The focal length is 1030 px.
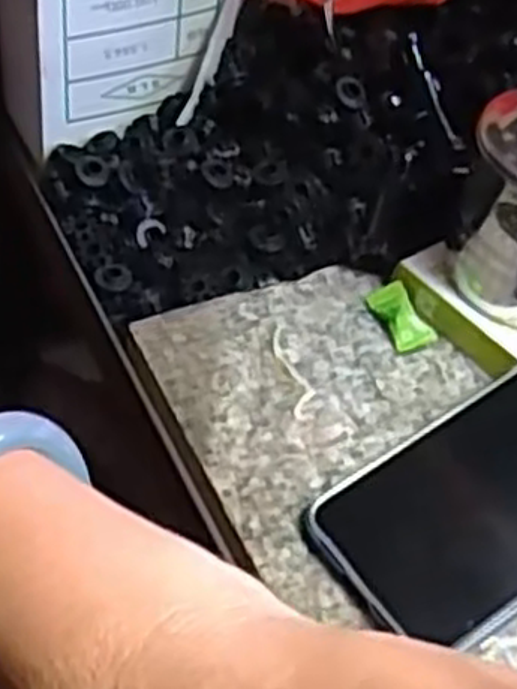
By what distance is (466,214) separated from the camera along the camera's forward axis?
0.48m

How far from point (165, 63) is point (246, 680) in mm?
439

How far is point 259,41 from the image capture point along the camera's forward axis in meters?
0.56

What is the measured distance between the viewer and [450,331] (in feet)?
1.62

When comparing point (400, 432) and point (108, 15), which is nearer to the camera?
point (400, 432)

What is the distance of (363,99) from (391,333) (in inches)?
5.28

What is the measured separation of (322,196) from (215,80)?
0.302 ft

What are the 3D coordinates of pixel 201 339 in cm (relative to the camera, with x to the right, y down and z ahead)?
(-2.6, -0.3, 47.7)

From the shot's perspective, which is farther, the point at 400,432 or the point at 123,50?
the point at 123,50

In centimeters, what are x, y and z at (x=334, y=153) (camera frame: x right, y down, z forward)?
(4.1, -10.1, 54.4)

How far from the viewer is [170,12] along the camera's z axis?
1.759ft

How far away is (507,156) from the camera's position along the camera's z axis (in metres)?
0.46

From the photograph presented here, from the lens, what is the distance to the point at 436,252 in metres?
0.51

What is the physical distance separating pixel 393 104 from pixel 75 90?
0.561 ft

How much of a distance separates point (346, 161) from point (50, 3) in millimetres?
174

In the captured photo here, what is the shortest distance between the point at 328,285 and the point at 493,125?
0.11m

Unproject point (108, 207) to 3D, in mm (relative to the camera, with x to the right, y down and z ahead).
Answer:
(-79, -72, 533)

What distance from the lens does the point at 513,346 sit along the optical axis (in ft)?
1.58

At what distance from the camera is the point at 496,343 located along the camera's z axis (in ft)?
1.60

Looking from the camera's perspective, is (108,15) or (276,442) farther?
(108,15)

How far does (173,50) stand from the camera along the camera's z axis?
55.3cm
